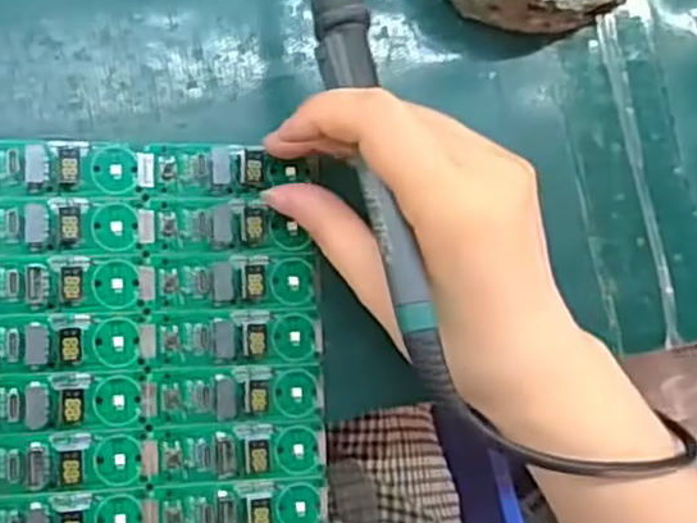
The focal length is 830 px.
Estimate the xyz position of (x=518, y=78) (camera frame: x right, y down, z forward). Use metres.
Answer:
(0.067, -0.075, 0.355)

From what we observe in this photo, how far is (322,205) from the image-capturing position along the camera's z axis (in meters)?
0.303

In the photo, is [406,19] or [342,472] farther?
[342,472]

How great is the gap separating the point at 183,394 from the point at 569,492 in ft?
0.484

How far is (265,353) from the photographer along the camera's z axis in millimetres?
321

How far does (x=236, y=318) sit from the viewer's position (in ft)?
1.040

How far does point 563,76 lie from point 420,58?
6.1 centimetres

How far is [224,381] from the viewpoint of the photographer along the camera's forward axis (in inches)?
12.33

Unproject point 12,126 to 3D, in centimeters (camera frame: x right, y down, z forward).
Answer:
(-13.0, -5.2, 30.2)

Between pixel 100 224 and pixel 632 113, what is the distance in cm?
22.7

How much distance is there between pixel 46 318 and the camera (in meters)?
0.291

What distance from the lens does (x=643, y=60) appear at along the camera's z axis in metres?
0.374

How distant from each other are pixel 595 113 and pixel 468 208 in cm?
12.6

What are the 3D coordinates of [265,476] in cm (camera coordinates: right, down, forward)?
(-3.3, 8.2, 31.8)

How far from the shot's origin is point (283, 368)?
0.323 metres

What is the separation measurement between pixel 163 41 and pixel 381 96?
10.9 cm

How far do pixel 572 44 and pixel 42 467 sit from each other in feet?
0.893

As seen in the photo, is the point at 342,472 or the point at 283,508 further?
the point at 342,472

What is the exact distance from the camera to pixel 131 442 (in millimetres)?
300

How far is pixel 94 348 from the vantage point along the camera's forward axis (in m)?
0.297
